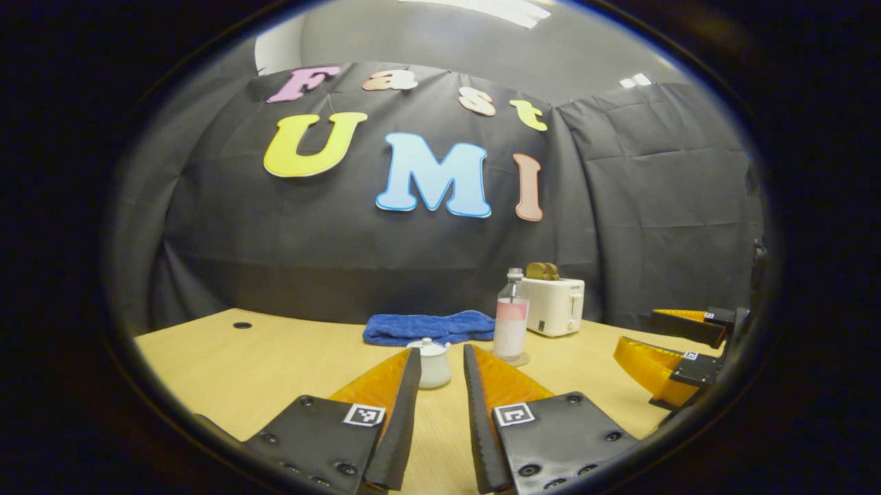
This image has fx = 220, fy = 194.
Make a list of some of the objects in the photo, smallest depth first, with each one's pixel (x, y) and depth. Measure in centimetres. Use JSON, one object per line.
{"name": "white ceramic jar", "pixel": [436, 370], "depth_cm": 29.2}
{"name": "clear bottle", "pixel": [512, 310], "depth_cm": 36.9}
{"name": "blue towel", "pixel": [382, 329], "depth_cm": 47.5}
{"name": "white toaster", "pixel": [555, 308], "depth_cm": 49.3}
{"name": "colorful letter sign", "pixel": [281, 157], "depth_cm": 53.2}
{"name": "colorful letter sign", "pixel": [411, 156], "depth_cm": 67.7}
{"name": "colorful letter sign", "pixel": [528, 208], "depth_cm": 79.4}
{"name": "colorful letter sign", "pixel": [477, 101], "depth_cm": 81.1}
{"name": "colorful letter sign", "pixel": [526, 112], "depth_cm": 86.8}

